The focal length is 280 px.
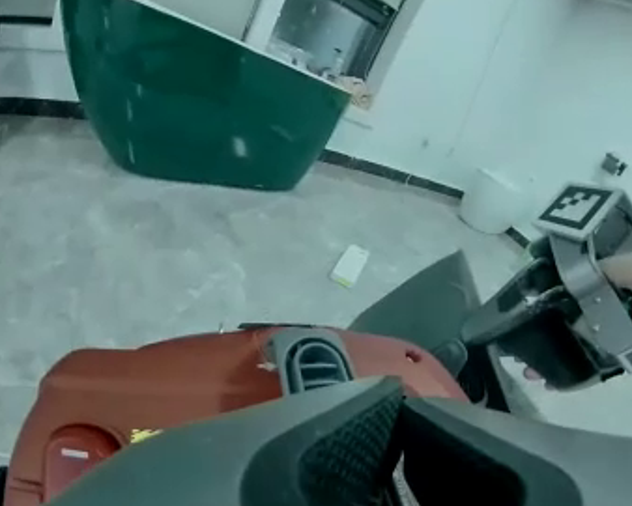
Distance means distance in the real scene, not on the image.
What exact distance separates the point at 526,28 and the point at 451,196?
168.6 cm

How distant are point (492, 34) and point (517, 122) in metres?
0.884

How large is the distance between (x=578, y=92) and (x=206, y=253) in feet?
9.611

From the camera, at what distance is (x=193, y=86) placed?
33.77 inches

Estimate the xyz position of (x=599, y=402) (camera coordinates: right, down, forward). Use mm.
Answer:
(1157, 668, 723)

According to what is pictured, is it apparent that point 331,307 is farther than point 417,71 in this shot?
No

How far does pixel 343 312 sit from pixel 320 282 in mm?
130

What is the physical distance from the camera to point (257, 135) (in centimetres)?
106.7

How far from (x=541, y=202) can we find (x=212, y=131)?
2.465m

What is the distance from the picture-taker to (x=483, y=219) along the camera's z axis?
1918 mm

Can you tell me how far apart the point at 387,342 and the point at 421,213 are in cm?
175.5

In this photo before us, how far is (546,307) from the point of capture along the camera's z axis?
6.83 inches

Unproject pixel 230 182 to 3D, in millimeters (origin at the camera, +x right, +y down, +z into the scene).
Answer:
(-358, -291, 1186)

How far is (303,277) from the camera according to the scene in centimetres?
90.1

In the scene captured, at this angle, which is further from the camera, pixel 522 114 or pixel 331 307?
pixel 522 114

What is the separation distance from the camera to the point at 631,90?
1149 mm

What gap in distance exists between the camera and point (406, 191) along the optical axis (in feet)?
6.807

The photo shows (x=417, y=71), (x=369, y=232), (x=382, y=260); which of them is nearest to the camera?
(x=382, y=260)

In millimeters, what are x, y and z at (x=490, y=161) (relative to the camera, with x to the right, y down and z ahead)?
(1650, -921, 2308)

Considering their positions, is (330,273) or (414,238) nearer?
(330,273)

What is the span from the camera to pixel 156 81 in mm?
807

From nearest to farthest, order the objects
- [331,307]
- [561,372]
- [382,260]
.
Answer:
[561,372] < [331,307] < [382,260]

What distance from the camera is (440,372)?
6.30 inches
